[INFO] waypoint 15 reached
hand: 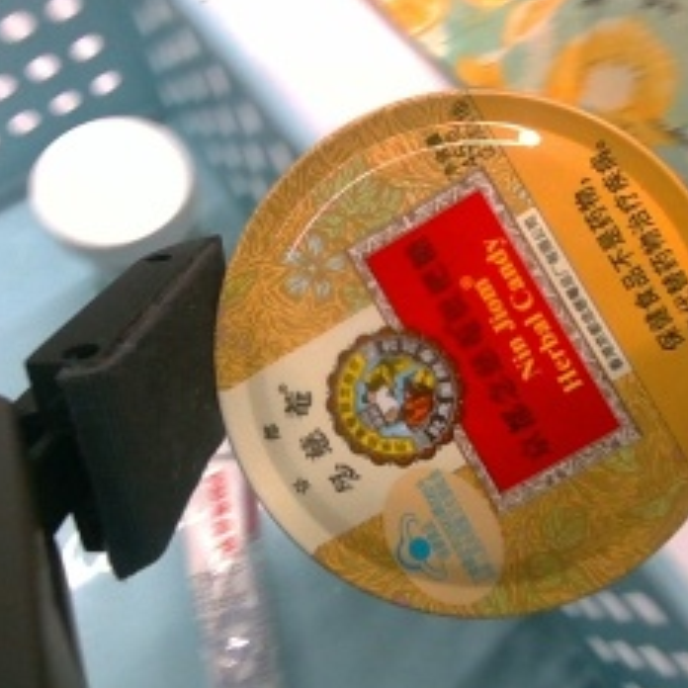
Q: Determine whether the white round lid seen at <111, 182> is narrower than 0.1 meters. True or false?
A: True
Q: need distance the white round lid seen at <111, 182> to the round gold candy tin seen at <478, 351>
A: I get 0.135 meters.
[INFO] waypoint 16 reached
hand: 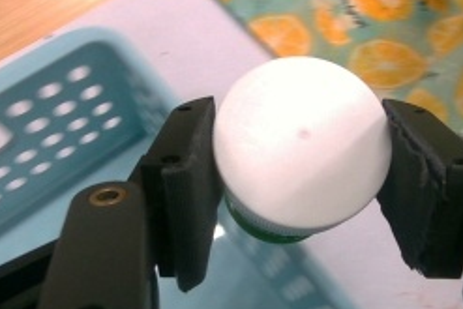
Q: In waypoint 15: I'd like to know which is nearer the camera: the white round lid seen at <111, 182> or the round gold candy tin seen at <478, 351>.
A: It looks like the round gold candy tin is nearer.
